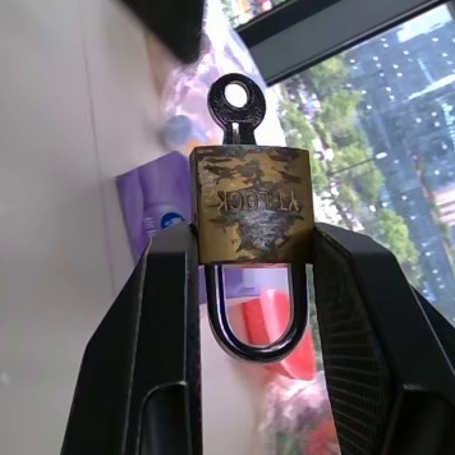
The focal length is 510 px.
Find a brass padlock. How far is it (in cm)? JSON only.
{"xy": [252, 191], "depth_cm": 10.0}
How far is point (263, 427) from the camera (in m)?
0.391
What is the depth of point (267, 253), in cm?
9.7
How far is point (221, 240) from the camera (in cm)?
9.9
